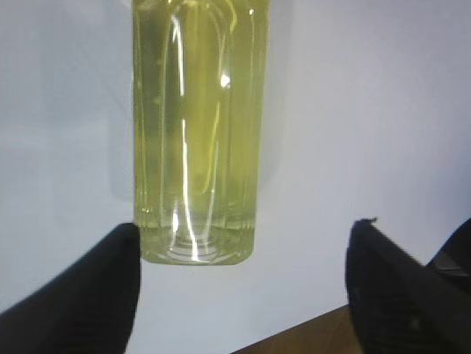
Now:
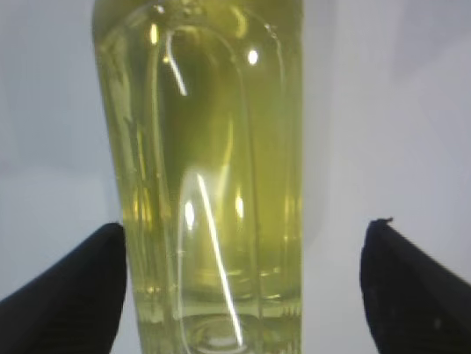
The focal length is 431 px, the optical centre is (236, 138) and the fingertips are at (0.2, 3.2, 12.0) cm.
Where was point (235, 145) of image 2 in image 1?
[218, 98]
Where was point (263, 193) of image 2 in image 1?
[234, 138]
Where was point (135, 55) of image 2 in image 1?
[159, 16]
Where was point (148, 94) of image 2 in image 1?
[163, 44]
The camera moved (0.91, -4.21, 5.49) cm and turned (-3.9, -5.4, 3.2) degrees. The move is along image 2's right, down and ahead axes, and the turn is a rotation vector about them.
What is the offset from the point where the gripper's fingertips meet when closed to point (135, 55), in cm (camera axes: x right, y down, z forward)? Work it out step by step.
In image 1: (159, 16)
Lens distortion: small
Without the rotation = (159, 16) rotated by (3.9, 5.4, -3.2) degrees = (192, -11)
Parallax in y = -11 - 55 = -66 px
Pixels from centre = -11 - 138 = -149 px
Depth = (focal length * move down - pixels from centre * move ahead) / parallax = (431 * (-4.21) - (-149) * 5.49) / (-66) = (-1814.51 - (-818.01)) / (-66) = -996.5 / (-66) = 15.1 cm
Right of the camera = (x - centre x) * depth / focal length = (135 - 236) * 15.1 / 431 = -3.5 cm
Down from the camera = (y - centre y) * depth / focal length = (55 - 138) * 15.1 / 431 = -2.9 cm
Offset = (right, down, depth) - fingertips = (-3.5, -2.9, 15.1) - (0.2, 3.2, 12.0) = (-3.7, -6.1, 3.1) cm
Would closing now pinch that exact spot? no
